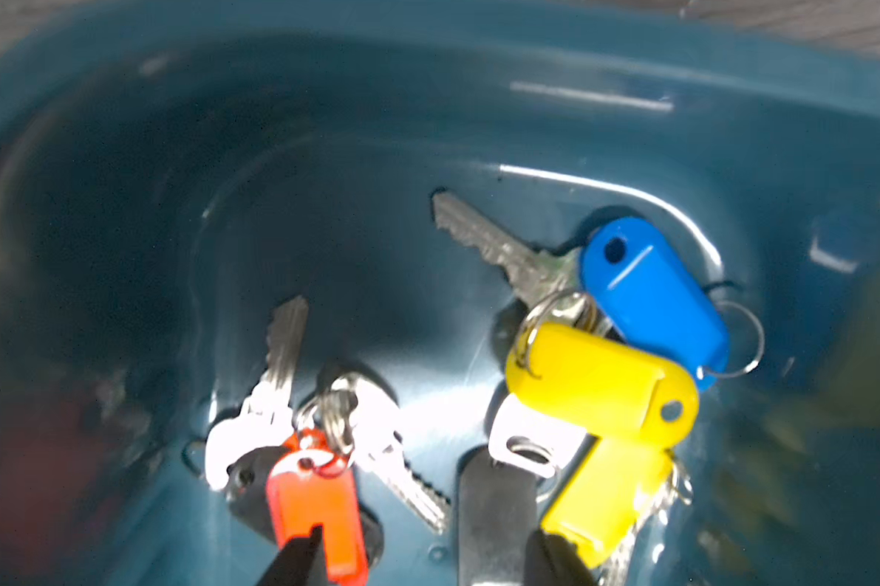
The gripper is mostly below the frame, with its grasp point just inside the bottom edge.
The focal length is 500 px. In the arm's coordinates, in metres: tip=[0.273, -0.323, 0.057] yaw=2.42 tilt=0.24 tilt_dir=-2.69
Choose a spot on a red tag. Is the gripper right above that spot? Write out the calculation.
Red tag: at (319, 505)
Where the gripper would land: (400, 455)
Gap right in the image ≈ -0.022 m
Gap up in the image ≈ -0.010 m
Image right, in the arm's axes = (cos(yaw), sin(yaw)) = (cos(2.42), sin(2.42)) = (-0.751, 0.661)
Image up, in the arm's axes = (-sin(yaw), cos(yaw)) = (-0.661, -0.751)
Move = gap right · image right + gap up · image up = -0.022 · (-0.751, 0.661) + (-0.010) · (-0.661, -0.751) = (0.023, -0.007) m
Target = tip + move = (0.273, -0.323) + (0.023, -0.007) = (0.296, -0.330) m
Distance to move = √(0.023² + (-0.007)²) = 0.024 m
Lined up (within 0.02 m)? 0.024 ≥ 0.02, so no
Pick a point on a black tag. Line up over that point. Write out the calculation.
Black tag: at (493, 534)
Where the gripper would land: (400, 455)
Gap right in the image ≈ 0.025 m
Gap up in the image ≈ -0.024 m
Image right, in the arm's axes = (cos(yaw), sin(yaw)) = (cos(2.42), sin(2.42)) = (-0.751, 0.661)
Image up, in the arm's axes = (-sin(yaw), cos(yaw)) = (-0.661, -0.751)
Move = gap right · image right + gap up · image up = 0.025 · (-0.751, 0.661) + (-0.024) · (-0.661, -0.751) = (-0.003, 0.035) m
Target = tip + move = (0.273, -0.323) + (-0.003, 0.035) = (0.270, -0.288) m
Distance to move = √((-0.003)² + 0.035²) = 0.035 m
Lined up before the move (within 0.02 m)? 0.035 ≥ 0.02, so no
